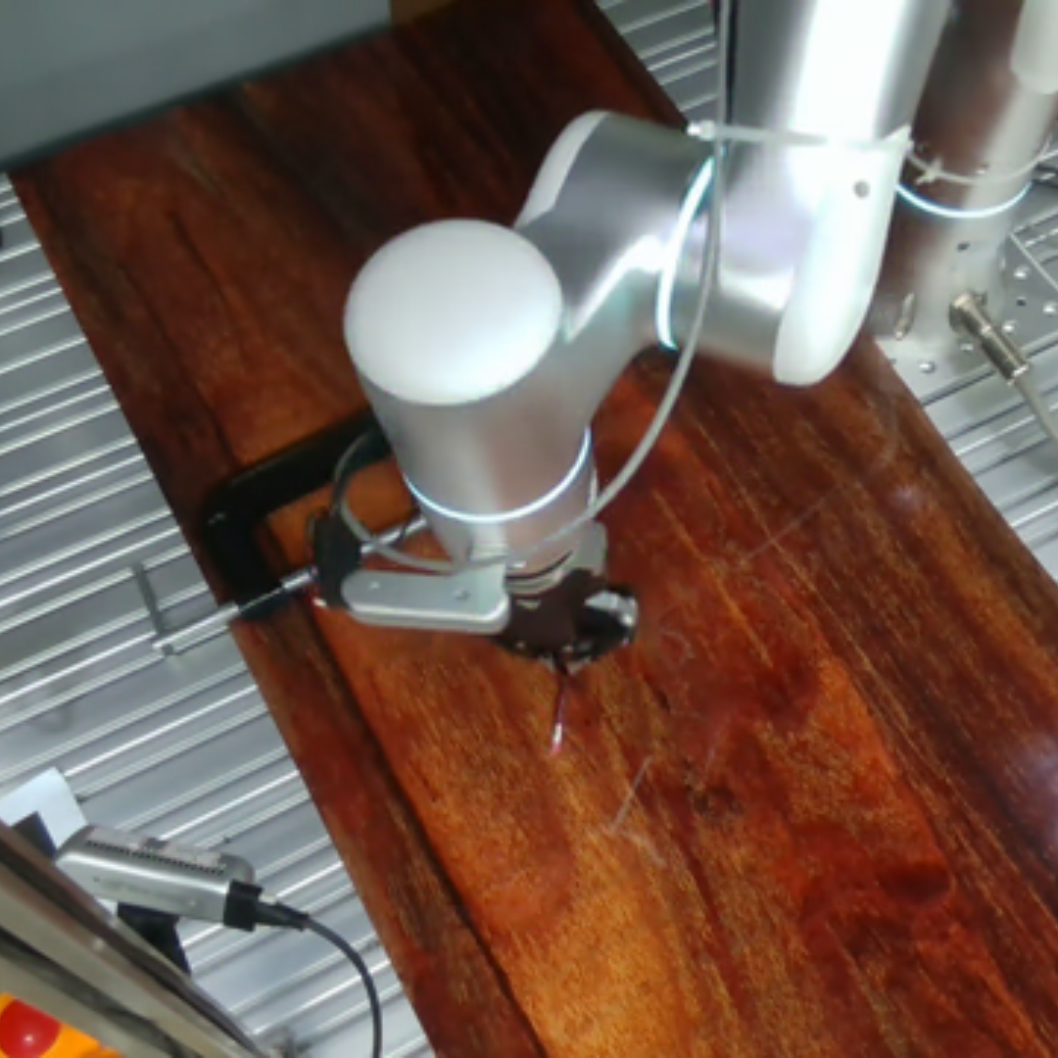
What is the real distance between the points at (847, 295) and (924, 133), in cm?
47.7
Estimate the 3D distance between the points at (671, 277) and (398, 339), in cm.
14.8
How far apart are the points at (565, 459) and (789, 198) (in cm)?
16.1
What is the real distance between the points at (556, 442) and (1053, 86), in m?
0.554
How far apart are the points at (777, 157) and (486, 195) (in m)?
0.134
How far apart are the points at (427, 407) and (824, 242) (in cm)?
19.1
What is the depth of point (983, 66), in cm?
95.3
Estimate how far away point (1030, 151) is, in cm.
103.0
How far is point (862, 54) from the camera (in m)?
0.582
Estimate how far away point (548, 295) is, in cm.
56.1
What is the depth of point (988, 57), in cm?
94.4
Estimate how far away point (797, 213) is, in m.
0.604
